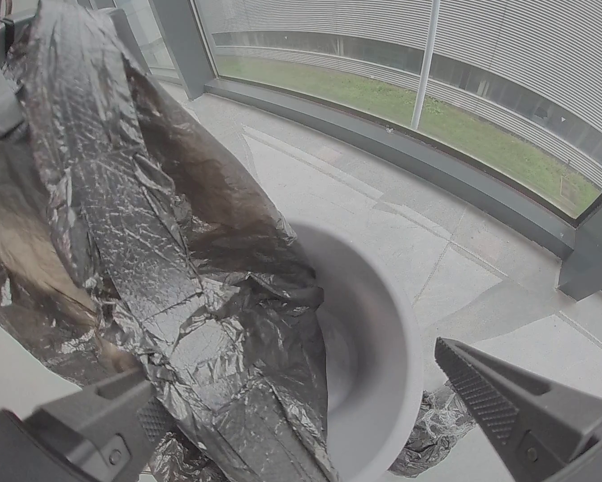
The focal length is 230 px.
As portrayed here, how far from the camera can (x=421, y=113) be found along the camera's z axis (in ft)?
1.511

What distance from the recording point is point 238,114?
77.6 cm

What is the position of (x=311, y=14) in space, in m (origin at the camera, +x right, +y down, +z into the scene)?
(0.016, -0.573, 0.438)

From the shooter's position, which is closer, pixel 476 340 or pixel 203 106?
pixel 476 340

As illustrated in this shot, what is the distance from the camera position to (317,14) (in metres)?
0.429

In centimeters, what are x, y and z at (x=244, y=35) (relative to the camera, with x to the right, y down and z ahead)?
(-21.5, -71.1, 63.4)

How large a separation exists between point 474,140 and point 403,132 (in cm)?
17.6

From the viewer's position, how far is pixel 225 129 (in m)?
0.735

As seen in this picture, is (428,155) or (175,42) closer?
(428,155)

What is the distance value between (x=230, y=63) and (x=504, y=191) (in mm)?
1052

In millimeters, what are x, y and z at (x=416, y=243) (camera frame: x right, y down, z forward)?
(226, 6, 423)

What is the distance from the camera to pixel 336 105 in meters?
0.616

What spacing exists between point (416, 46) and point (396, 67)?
70 millimetres

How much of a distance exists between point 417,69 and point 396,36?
0.085 m

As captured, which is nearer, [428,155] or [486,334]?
[486,334]

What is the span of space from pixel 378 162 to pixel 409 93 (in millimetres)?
185

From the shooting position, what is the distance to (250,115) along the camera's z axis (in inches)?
29.97

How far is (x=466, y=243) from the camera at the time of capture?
40.2cm

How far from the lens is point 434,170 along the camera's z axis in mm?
459

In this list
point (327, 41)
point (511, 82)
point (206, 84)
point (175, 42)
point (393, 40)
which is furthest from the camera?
point (206, 84)

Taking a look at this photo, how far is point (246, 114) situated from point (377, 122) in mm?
473

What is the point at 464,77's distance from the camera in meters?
0.331

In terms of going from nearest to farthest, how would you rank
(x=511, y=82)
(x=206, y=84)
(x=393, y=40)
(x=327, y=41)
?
(x=511, y=82), (x=393, y=40), (x=327, y=41), (x=206, y=84)
